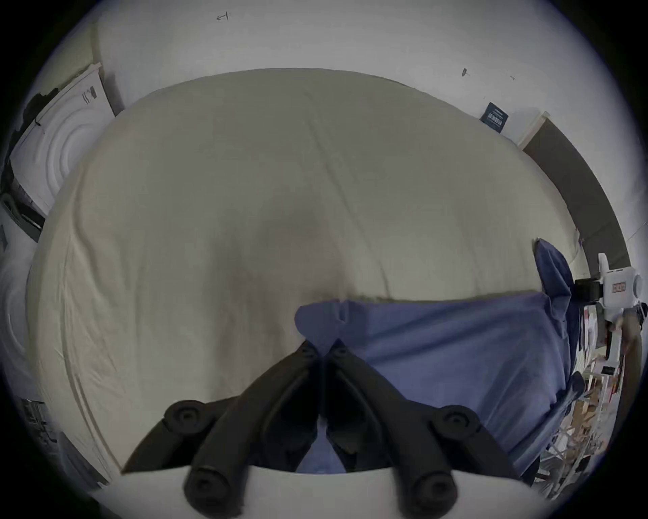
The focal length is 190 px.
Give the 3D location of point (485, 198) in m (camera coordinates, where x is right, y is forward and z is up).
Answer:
(0.260, 0.226, 0.100)

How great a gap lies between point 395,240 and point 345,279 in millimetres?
62

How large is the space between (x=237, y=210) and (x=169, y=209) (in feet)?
0.275

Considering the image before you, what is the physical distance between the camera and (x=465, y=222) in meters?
0.192

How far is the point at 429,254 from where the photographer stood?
16.6 centimetres

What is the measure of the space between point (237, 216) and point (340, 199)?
97 mm

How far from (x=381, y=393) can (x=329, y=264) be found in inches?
4.07

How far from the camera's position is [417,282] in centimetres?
15.3

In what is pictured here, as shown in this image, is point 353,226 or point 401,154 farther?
point 401,154

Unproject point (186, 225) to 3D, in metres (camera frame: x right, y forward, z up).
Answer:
(-0.131, 0.150, 0.033)

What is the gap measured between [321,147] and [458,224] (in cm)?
18.9

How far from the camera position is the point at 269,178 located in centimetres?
17.8

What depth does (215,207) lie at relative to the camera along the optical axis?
159 millimetres

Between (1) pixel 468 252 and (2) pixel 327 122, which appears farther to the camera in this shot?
(2) pixel 327 122

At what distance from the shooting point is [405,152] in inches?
9.09

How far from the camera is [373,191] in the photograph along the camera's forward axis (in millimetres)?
187

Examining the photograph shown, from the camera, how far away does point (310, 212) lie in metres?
0.167

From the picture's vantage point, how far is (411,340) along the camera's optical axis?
158 mm

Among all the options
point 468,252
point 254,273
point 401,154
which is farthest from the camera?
point 401,154

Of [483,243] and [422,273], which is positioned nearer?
[422,273]

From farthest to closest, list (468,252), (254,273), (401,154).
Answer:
(401,154) → (468,252) → (254,273)

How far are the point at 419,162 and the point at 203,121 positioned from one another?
355mm

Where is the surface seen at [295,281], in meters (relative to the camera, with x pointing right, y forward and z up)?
(-0.022, 0.143, -0.016)
